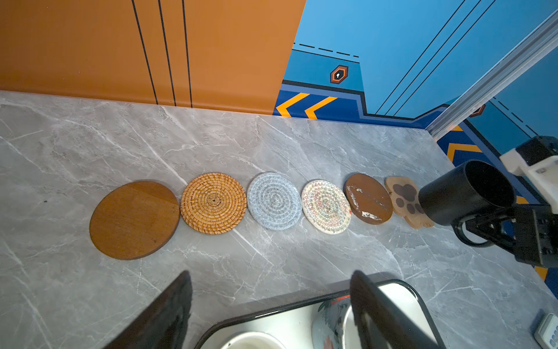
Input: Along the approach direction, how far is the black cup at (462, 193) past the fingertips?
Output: 8.0 inches
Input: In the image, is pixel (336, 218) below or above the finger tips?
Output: Above
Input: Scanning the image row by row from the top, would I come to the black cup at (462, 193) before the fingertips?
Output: Yes
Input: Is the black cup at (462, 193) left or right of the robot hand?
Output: Right
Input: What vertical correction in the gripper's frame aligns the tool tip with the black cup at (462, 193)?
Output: Down by 3.4 inches
